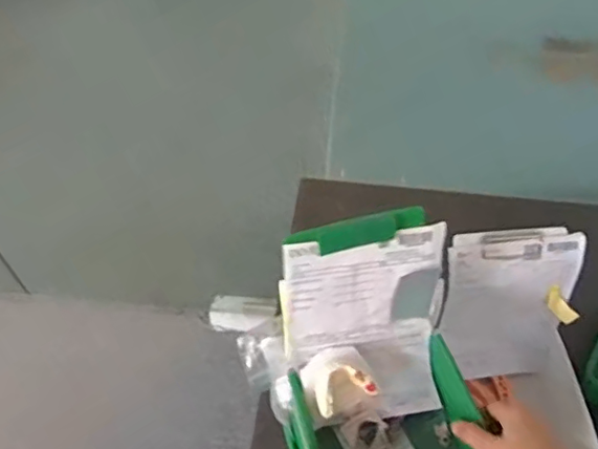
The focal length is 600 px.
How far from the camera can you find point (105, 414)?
4.748ft

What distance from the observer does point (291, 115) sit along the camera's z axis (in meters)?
2.38

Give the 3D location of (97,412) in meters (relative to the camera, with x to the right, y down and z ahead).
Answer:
(-0.501, 0.468, 1.444)

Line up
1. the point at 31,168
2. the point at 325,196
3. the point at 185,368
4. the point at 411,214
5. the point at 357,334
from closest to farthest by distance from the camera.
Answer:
1. the point at 411,214
2. the point at 357,334
3. the point at 325,196
4. the point at 31,168
5. the point at 185,368

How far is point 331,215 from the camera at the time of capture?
3.175ft

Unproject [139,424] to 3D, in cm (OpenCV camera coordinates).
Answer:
(-40.4, 50.4, 147.0)

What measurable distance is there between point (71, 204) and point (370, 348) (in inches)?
43.78

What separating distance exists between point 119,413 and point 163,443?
13.6 centimetres

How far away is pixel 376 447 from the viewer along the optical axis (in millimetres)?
587

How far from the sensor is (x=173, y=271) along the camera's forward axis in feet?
5.66

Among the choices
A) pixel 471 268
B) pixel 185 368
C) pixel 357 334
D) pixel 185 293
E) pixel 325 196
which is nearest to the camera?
pixel 357 334

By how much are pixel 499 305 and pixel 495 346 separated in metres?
0.05

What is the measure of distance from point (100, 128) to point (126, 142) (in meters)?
0.08

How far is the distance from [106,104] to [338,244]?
123.1cm

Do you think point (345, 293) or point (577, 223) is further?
point (577, 223)

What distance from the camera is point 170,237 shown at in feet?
5.63

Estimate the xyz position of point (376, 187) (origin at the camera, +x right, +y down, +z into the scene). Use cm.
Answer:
(12.2, -5.8, 97.2)

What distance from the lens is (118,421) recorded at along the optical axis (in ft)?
4.76

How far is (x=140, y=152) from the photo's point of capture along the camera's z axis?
1652 mm

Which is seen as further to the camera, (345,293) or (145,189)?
(145,189)

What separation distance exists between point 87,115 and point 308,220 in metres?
0.82

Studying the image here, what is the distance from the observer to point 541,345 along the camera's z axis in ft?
2.51

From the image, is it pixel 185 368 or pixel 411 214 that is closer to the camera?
pixel 411 214
